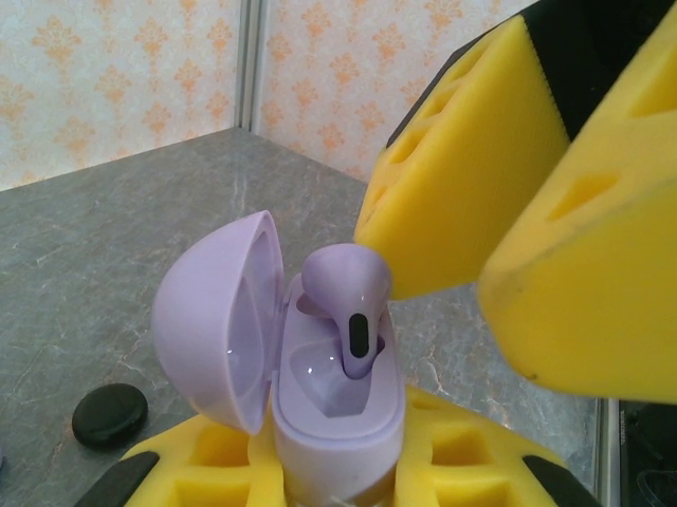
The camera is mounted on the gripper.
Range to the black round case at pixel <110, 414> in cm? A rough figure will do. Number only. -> 30
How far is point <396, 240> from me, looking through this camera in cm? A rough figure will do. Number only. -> 8
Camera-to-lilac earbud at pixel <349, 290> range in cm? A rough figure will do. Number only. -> 7
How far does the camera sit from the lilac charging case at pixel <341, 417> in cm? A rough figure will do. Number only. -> 6
